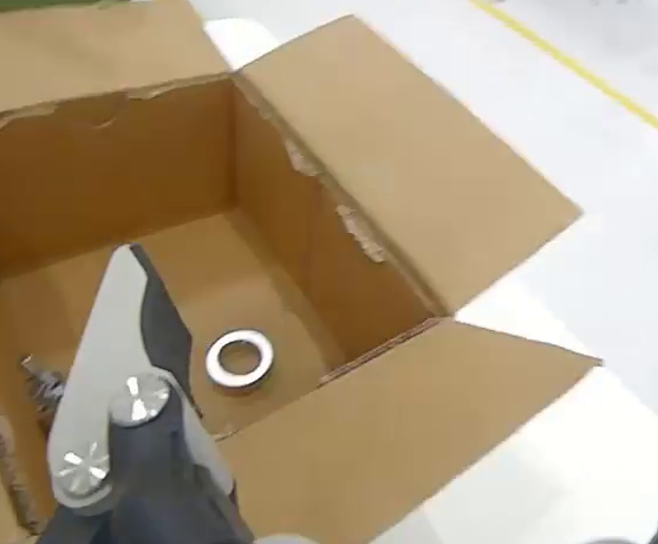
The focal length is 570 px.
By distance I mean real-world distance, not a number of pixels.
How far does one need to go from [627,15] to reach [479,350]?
11.017ft

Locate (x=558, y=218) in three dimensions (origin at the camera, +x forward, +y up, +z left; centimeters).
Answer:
(36.1, 3.5, -15.0)

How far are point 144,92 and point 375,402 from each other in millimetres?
353

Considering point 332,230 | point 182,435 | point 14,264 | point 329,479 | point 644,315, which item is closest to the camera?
point 182,435

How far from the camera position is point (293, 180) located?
47.2cm

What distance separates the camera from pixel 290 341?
52.1cm

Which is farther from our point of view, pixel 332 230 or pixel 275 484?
pixel 332 230

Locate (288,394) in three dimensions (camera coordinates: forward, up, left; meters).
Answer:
(0.487, -0.098, 0.033)

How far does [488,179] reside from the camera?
0.387 meters

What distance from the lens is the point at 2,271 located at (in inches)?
21.36

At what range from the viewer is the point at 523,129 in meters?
1.905

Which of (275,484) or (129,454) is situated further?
(275,484)

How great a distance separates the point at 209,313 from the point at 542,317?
31.5 cm

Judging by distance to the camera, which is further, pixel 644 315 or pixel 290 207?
pixel 644 315

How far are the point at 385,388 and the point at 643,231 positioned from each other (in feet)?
5.408

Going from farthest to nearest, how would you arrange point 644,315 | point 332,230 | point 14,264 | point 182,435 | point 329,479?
point 644,315, point 14,264, point 332,230, point 329,479, point 182,435

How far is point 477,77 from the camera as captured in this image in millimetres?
2115

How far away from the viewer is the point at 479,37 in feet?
7.717

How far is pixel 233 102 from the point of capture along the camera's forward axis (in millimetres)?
524

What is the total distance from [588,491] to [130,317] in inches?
17.50

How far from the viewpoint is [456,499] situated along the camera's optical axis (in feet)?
1.442

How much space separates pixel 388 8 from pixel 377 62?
7.146ft

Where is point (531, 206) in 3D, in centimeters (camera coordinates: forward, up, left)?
(37.0, 4.3, -13.3)
